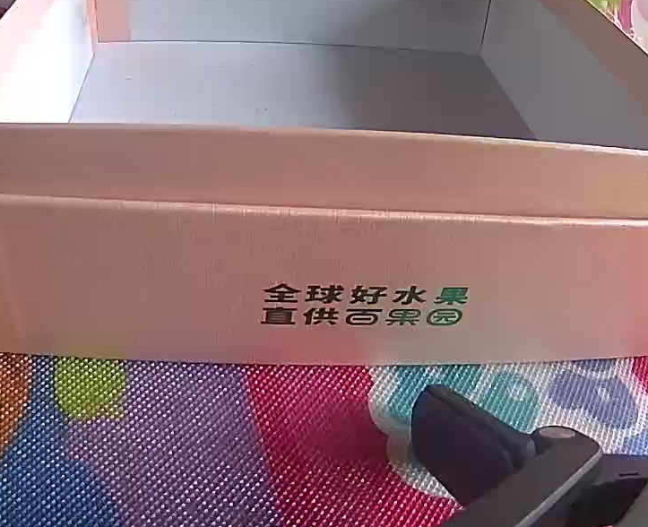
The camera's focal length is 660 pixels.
* **more distant: pixel (x=428, y=54) or the open pink cardboard box at pixel (x=325, y=255):** pixel (x=428, y=54)
* **foreground pick, pixel (x=132, y=393) vs pixel (x=26, y=195):** pixel (x=26, y=195)
* **lens-to-pixel (x=130, y=487) distance:** 13.6 centimetres
* **dist the open pink cardboard box at pixel (x=325, y=255) to pixel (x=581, y=260):** 6.4 centimetres
* **pixel (x=132, y=393) ↔ pixel (x=234, y=168) distance:** 6.4 centimetres
* **pixel (x=104, y=185) compared to pixel (x=581, y=260), nearer:** pixel (x=104, y=185)
